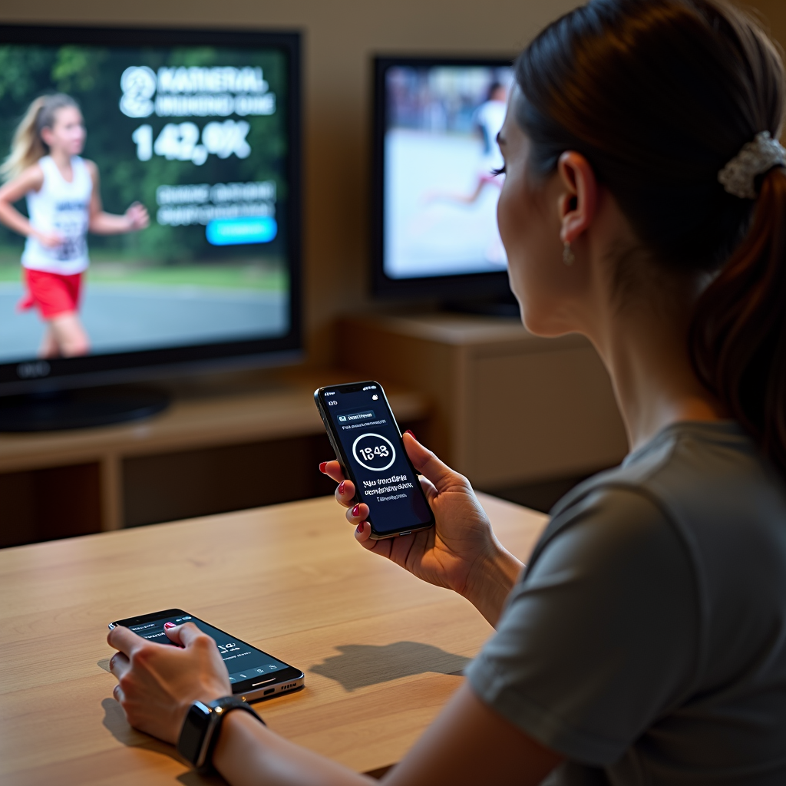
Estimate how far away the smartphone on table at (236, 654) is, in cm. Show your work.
Edge pixels: (109, 624), (302, 684)
True span ~ 19.5 cm
Span in pixels = sqrt((302 - 109)**2 + (684 - 624)**2) = 202 px
Focal length ~ 1110 px
Depth = focal length * true span / span in pixels = 1110 * 19.5 / 202 = 107.2 cm
